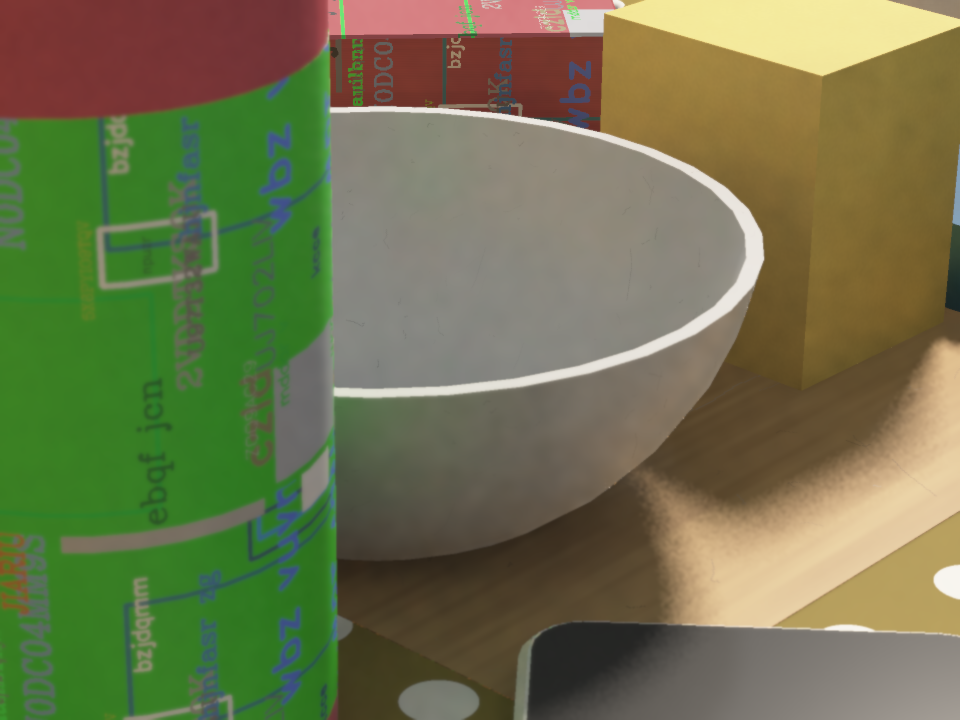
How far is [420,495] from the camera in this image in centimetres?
41.8

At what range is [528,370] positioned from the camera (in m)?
0.507

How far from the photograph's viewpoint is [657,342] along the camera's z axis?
42.2 cm

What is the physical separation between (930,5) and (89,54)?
1.215 feet

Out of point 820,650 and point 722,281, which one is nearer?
point 820,650

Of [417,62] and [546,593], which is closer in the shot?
[546,593]

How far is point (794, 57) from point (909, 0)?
15.8 cm

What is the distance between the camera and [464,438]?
41.0 cm

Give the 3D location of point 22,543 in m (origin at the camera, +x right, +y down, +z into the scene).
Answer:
(-0.059, 0.024, 0.344)

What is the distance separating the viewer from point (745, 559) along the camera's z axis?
1.505 feet

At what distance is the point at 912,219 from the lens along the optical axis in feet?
1.745

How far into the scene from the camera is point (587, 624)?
1.384 feet

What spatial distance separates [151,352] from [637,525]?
0.155 metres

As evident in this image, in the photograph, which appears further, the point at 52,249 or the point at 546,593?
the point at 546,593

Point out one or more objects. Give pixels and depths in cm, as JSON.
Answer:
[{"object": "block", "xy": [807, 157], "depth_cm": 50.2}]

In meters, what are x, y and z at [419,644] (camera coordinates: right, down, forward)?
(-0.010, 0.046, 0.432)

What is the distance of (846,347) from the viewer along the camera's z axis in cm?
52.8
